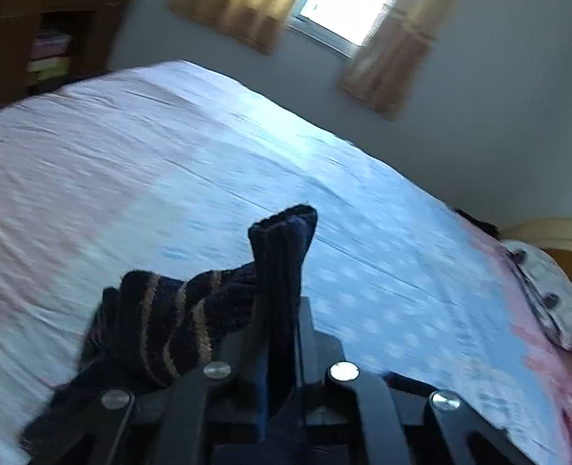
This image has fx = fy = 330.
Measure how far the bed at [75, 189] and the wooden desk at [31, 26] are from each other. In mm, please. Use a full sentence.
The direct distance between the bed at [75, 189] and the wooden desk at [31, 26] works out to 1405 mm.
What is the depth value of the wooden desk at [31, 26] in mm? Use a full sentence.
The image puts the wooden desk at [31, 26] at a depth of 978 mm.
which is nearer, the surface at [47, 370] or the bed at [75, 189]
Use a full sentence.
Measured from the camera, the closer of the surface at [47, 370] and the bed at [75, 189] is the surface at [47, 370].
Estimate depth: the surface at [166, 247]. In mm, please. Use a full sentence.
The distance from the camera to the surface at [166, 247] comes out to 405 mm.
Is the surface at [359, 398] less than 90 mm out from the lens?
Yes
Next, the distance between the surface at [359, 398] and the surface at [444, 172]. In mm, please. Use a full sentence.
Measured point to point, the surface at [359, 398] and the surface at [444, 172] are 2283 mm apart.
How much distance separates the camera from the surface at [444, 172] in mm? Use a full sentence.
The surface at [444, 172] appears at a camera distance of 2040 mm.
